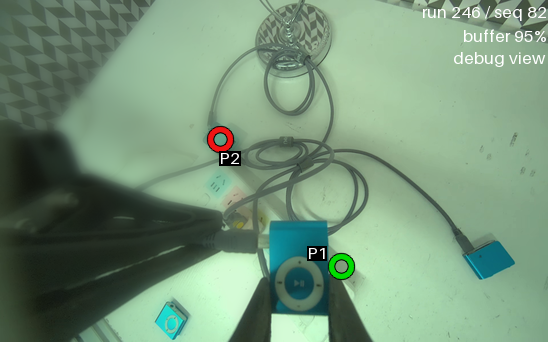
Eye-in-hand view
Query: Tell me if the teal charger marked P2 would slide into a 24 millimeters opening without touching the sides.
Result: no
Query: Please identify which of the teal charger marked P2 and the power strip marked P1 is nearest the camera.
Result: the power strip
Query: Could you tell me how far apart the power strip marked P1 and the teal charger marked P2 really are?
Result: ~262 millimeters
